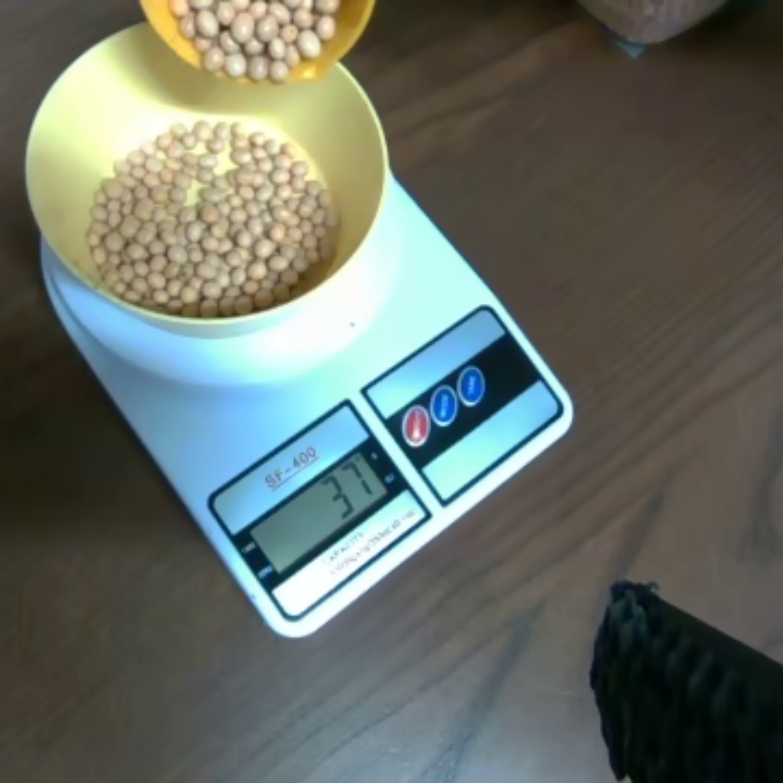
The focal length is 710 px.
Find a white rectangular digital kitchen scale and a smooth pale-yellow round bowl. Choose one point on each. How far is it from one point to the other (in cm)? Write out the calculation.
White rectangular digital kitchen scale: pixel (327, 464), depth ≈ 26.8 cm
Smooth pale-yellow round bowl: pixel (129, 90), depth ≈ 26.0 cm
Gap across the image ≈ 15.7 cm
Depth gap = 26.8 − 26.0 = 0.8 cm
Distance = √(gap across the image² + depth gap²) = √(15.7² + 0.8²) = 15.7 cm
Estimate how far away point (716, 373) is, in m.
0.315
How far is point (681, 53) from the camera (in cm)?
37.5
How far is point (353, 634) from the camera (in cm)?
26.7
